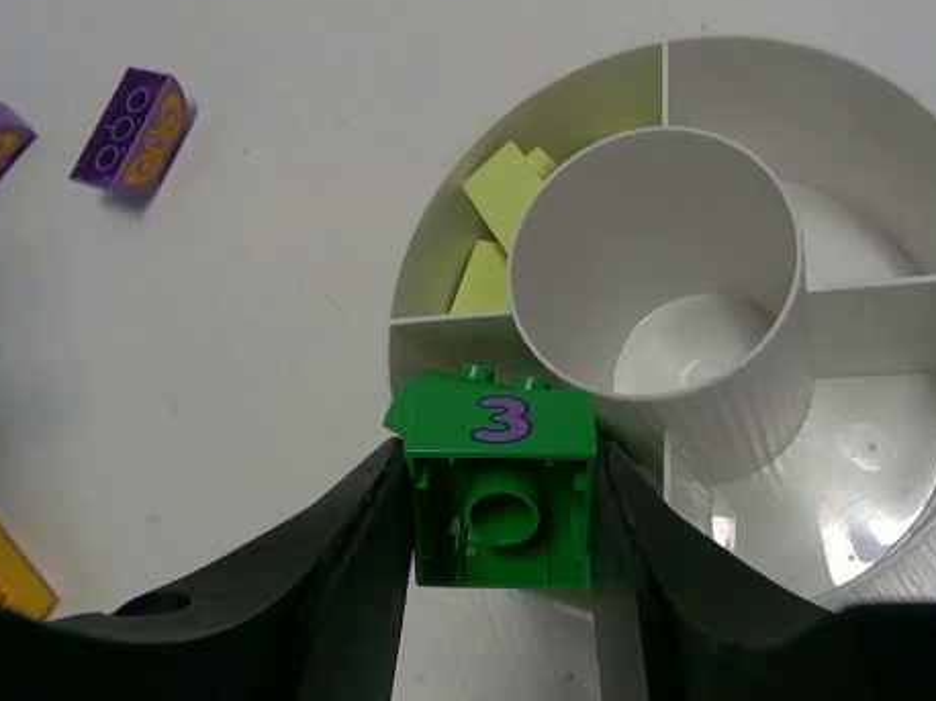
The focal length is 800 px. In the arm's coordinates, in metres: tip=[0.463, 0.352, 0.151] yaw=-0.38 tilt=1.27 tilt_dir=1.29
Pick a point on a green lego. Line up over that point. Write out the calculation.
Green lego: at (499, 456)
Spot straight below the gripper: (504, 460)
Offset right in the image ≈ 0.004 m
Offset up in the image ≈ -0.003 m
Image right, in the arm's axes = (cos(yaw), sin(yaw)) = (cos(-0.38), sin(-0.38)) = (0.929, -0.371)
Image up, in the arm's axes = (-sin(yaw), cos(yaw)) = (0.371, 0.929)
Move = offset right × image right + offset up × image up = 0.004 × (0.929, -0.371) + (-0.003) × (0.371, 0.929) = (0.003, -0.004) m
Goal = tip + move = (0.463, 0.352) + (0.003, -0.004) = (0.466, 0.348) m
Length of the move = √(0.003² + (-0.004)²) = 0.005 m
Lined up to begin with (within 0.02 m)? 0.005 < 0.02, so yes
